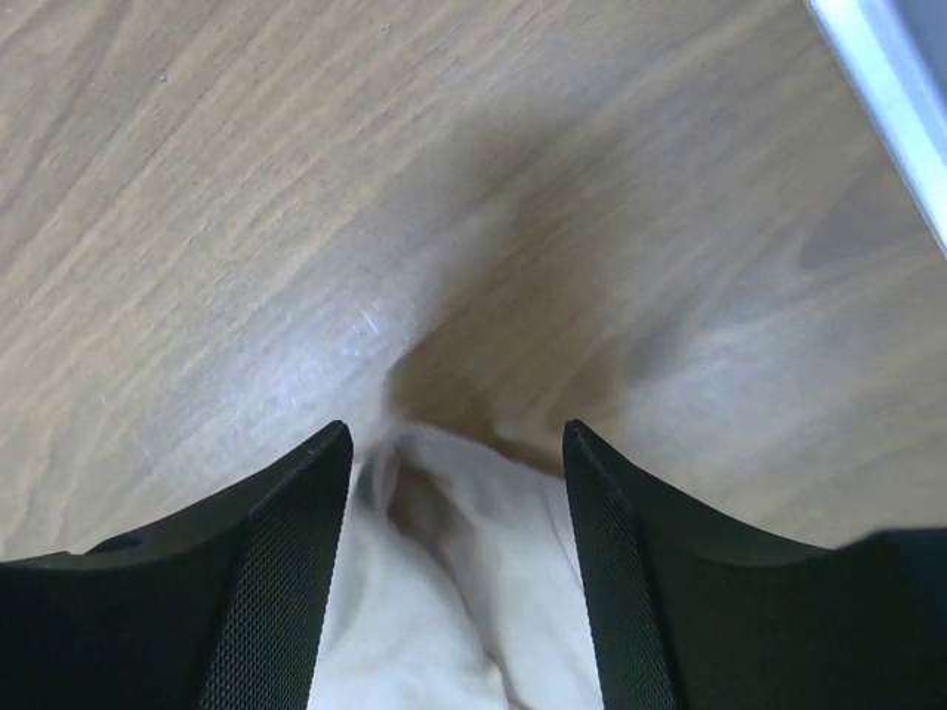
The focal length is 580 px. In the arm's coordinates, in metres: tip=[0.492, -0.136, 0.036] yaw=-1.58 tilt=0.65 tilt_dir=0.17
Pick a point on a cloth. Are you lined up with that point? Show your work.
Cloth: pixel (455, 610)
Where the gripper would land if lowered vertically: (464, 413)
Error right in the image ≈ -0.004 m
Error up in the image ≈ -0.066 m
Image right, in the arm's axes = (cos(yaw), sin(yaw)) = (cos(-1.58), sin(-1.58)) = (-0.009, -1.000)
Image up, in the arm's axes = (-sin(yaw), cos(yaw)) = (1.000, -0.009)
Move = error right × image right + error up × image up = -0.004 × (-0.009, -1.000) + (-0.066) × (1.000, -0.009) = (-0.066, 0.005) m
Target = tip + move = (0.492, -0.136) + (-0.066, 0.005) = (0.426, -0.131) m
Distance to move = √((-0.066)² + 0.005²) = 0.066 m
Lined up (within 0.02 m)? 0.066 ≥ 0.02, so no
